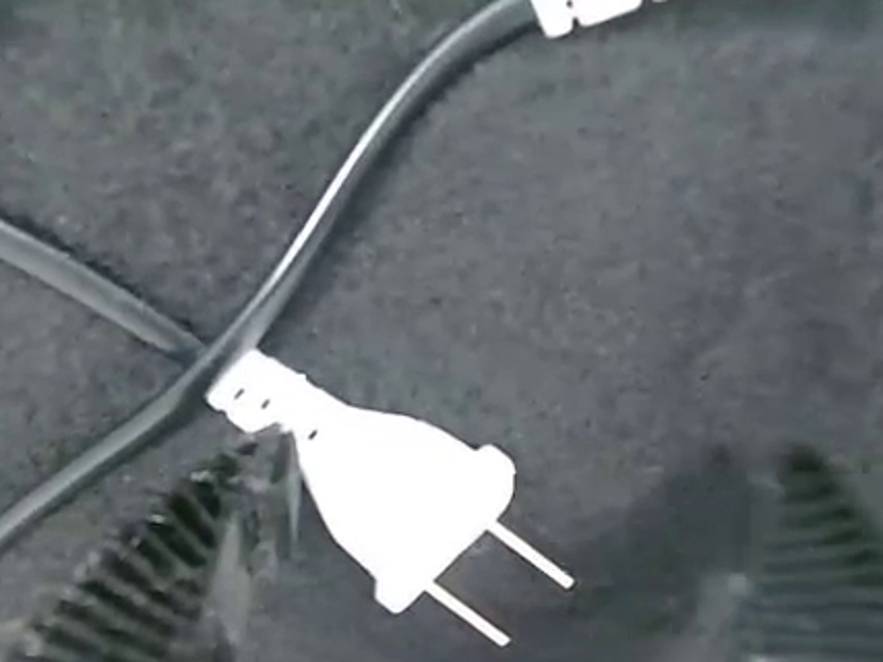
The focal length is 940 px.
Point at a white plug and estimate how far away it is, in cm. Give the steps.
Pixel: (404, 495)
Opposite edges: (333, 536), (451, 435)
Span in the image = sqrt((451 - 333)^2 + (536 - 435)^2) = 155 px
Real span ≈ 2.1 cm
Depth = focal length * real span / span in the image = 940 * 2.1 / 155 = 12.7 cm
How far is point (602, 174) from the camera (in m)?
0.104
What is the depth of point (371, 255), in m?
0.108
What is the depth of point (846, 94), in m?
0.100
